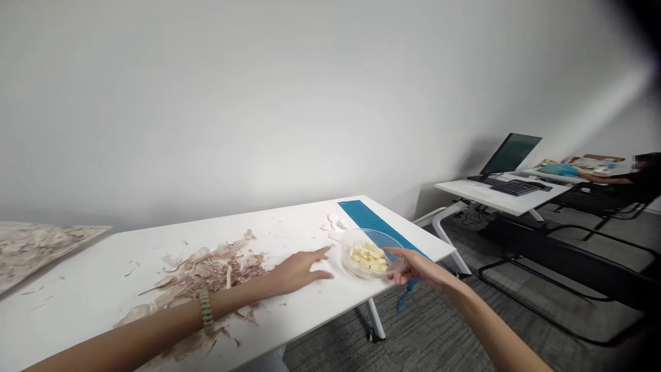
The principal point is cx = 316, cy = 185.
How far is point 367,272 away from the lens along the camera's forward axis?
1.095ft

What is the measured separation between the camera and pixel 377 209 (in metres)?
0.638

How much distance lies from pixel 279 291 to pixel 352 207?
44.6 centimetres

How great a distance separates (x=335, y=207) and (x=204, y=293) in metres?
0.471

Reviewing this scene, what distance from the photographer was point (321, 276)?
0.934ft

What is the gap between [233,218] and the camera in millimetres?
506

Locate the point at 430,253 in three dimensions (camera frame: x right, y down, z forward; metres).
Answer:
(0.311, 0.249, 0.446)

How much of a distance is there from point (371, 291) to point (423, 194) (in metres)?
1.191

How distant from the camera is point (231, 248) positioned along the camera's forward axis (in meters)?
0.374

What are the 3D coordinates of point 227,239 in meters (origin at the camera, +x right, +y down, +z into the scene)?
(-0.235, 0.187, 0.426)

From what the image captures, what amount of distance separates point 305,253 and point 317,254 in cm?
2.6

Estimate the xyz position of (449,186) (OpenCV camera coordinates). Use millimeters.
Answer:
(879, 5, 1079)

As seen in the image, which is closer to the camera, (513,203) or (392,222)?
(392,222)

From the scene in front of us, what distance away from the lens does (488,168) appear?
1085 mm

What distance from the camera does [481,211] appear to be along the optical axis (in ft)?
3.395

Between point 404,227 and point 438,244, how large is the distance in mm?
101

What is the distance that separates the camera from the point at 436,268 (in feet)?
0.922

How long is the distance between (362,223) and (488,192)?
0.984 m

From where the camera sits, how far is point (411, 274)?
0.330 m
